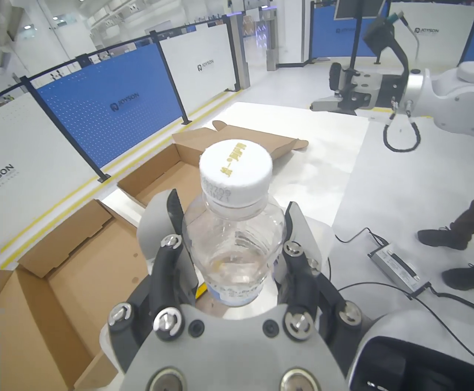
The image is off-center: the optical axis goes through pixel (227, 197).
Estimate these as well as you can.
### Where in 3D space is the bottle, relative to the camera? Use the camera axes x right, y down, z forward and give the answer in metres.
(0.001, 0.015, 0.092)

